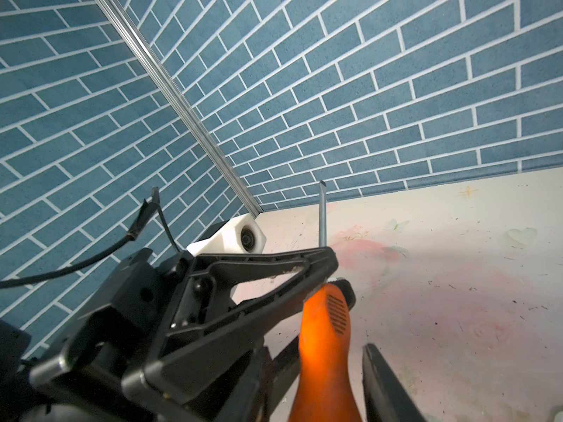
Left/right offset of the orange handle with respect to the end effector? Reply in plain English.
The lateral move that lines the hand up with the orange handle is 4 mm to the right.
